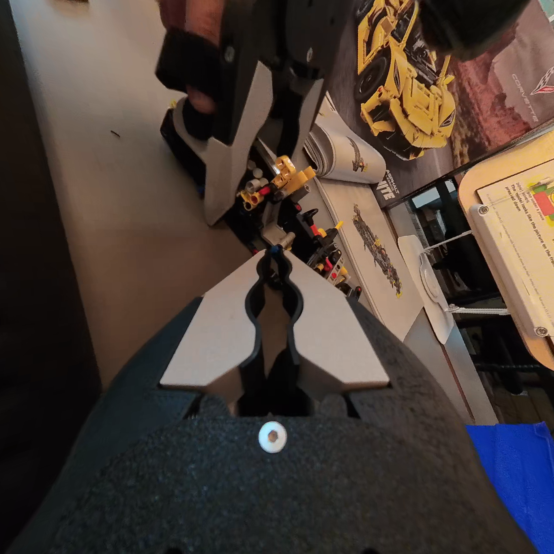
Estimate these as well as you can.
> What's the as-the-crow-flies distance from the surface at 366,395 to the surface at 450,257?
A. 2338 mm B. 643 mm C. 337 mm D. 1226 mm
A
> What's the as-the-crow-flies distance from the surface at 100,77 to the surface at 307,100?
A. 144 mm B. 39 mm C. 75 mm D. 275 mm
A
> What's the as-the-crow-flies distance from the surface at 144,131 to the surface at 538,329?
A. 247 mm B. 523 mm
B
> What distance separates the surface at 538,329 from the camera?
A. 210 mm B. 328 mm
B
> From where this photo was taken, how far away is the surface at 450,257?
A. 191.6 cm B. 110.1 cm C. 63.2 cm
A
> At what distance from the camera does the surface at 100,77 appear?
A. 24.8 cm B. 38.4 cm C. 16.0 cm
C
